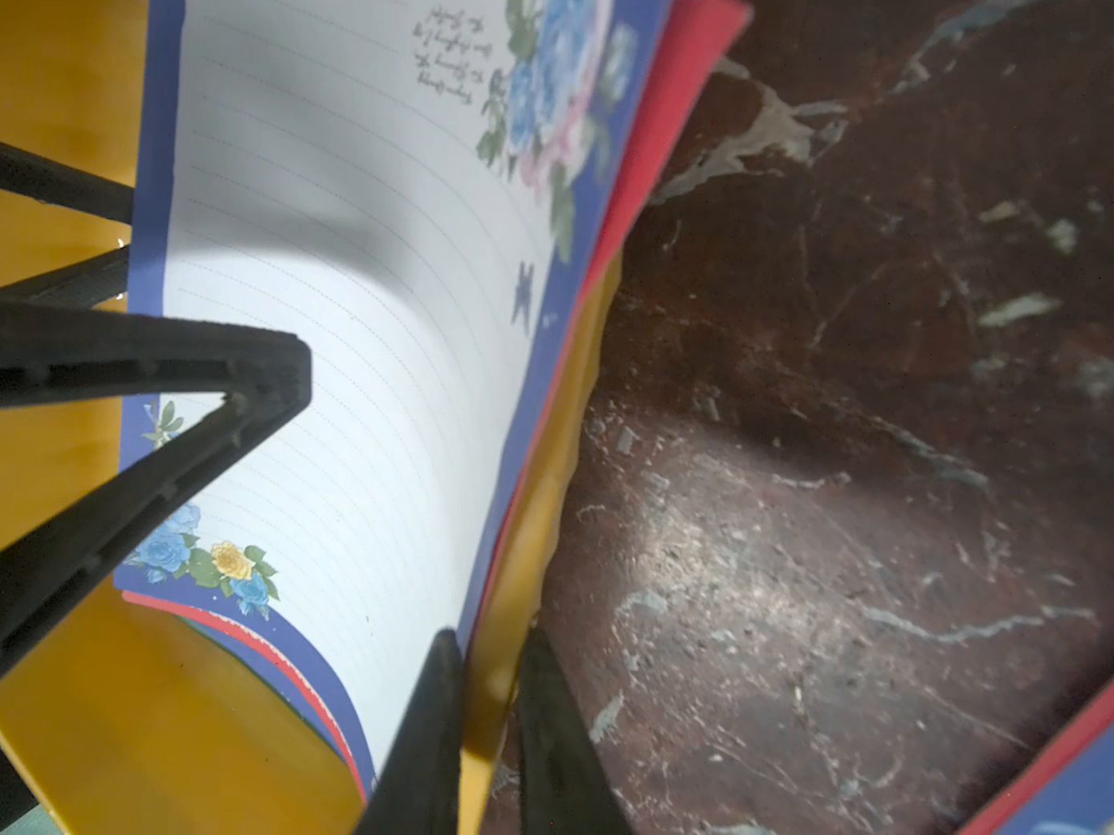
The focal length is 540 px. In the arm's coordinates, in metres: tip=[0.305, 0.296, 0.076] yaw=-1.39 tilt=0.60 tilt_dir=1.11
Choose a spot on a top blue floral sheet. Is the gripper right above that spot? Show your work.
Top blue floral sheet: at (331, 211)
Where the gripper would land: (601, 516)
Offset right in the image ≈ -0.066 m
Offset up in the image ≈ 0.078 m
Image right, in the arm's axes = (cos(yaw), sin(yaw)) = (cos(-1.39), sin(-1.39)) = (0.180, -0.984)
Image up, in the arm's axes = (-sin(yaw), cos(yaw)) = (0.984, 0.180)
Move = offset right · image right + offset up · image up = -0.066 · (0.180, -0.984) + 0.078 · (0.984, 0.180) = (0.065, 0.079) m
New position = tip + move = (0.305, 0.296) + (0.065, 0.079) = (0.370, 0.375) m
Distance to move = √(0.065² + 0.079²) = 0.102 m
Lined up (within 0.02 m)? 0.102 ≥ 0.02, so no
